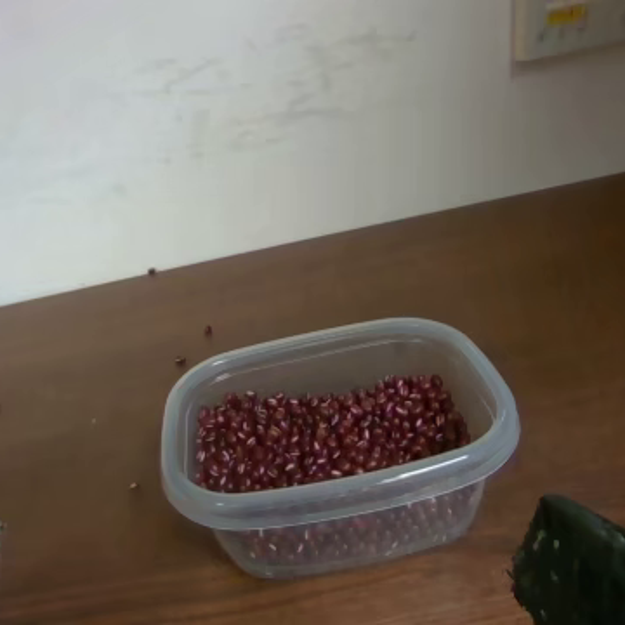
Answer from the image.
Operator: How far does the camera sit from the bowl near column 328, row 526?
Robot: Roughly 241 millimeters.
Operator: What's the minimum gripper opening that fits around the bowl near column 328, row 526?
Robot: Close to 152 millimeters.
